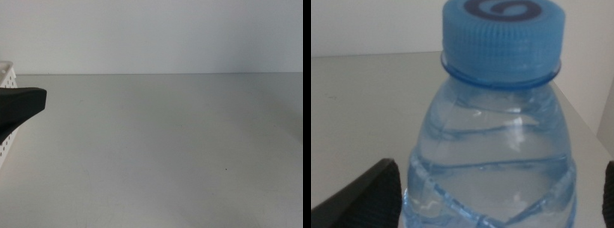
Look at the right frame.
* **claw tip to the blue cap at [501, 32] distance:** 0.298 m
